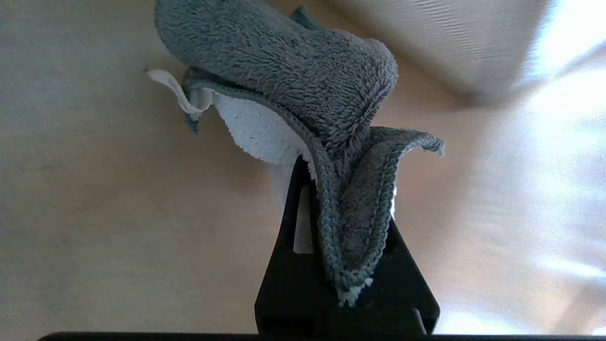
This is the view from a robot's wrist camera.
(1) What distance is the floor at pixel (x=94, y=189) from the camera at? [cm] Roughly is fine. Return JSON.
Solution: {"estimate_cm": 19}
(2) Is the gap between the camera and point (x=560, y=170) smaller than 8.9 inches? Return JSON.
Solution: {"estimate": false}
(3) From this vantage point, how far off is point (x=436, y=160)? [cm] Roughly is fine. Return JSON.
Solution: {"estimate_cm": 34}
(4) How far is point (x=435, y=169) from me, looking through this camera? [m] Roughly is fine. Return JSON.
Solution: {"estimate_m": 0.34}
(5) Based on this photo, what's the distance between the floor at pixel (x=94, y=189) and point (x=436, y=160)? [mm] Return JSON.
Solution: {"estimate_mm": 318}
